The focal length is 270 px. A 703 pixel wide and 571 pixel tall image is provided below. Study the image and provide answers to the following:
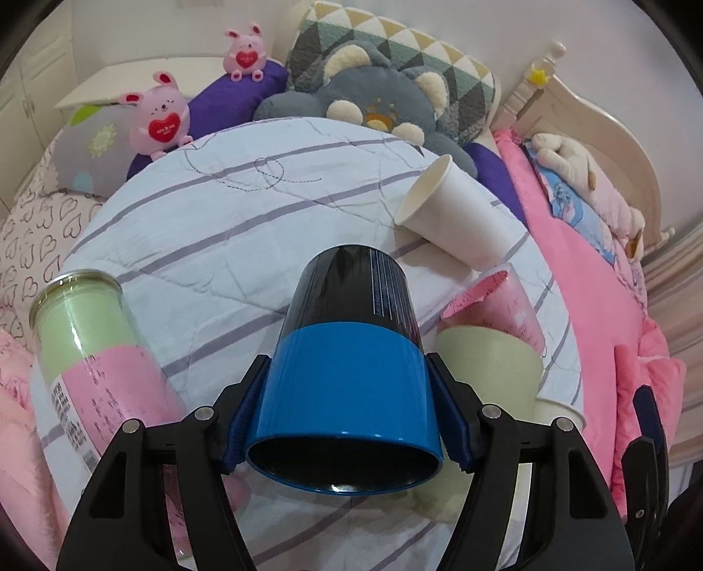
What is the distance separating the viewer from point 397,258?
211 millimetres

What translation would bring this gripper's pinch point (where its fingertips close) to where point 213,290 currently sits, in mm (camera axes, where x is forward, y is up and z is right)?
(25, 33, -83)

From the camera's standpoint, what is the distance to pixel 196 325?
0.144 m

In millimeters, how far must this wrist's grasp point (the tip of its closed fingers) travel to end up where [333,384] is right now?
56

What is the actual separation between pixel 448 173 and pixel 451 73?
0.770 metres

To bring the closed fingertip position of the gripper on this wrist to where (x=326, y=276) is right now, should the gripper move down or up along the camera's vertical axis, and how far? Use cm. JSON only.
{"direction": "up", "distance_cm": 4.0}

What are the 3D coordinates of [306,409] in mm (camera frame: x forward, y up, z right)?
(71, -34, -11)

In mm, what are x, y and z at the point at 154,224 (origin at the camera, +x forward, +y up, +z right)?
(157, 47, -139)

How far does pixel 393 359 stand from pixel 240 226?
0.146 meters

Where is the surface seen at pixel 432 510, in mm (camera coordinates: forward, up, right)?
(103, -119, 46)

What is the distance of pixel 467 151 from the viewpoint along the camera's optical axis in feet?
2.295

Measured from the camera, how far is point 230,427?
6.8cm

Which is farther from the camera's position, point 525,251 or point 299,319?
point 525,251

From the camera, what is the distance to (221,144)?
20.6 centimetres

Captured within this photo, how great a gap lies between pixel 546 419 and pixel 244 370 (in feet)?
0.658

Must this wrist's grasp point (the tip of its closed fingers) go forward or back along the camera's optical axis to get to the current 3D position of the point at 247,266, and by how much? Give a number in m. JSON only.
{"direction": "forward", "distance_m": 0.039}

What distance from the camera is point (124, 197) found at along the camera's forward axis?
6.13 inches

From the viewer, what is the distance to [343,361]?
0.081 m

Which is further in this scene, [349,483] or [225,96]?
[225,96]

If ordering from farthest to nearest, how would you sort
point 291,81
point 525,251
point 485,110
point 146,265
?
1. point 485,110
2. point 291,81
3. point 525,251
4. point 146,265

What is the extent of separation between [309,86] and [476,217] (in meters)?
0.693

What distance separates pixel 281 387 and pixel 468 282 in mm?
197

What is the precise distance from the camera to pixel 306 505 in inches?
4.70

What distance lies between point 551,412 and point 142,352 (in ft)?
0.799

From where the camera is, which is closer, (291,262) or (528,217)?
(291,262)

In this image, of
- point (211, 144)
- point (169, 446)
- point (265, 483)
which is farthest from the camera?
point (211, 144)

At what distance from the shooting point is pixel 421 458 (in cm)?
8.5
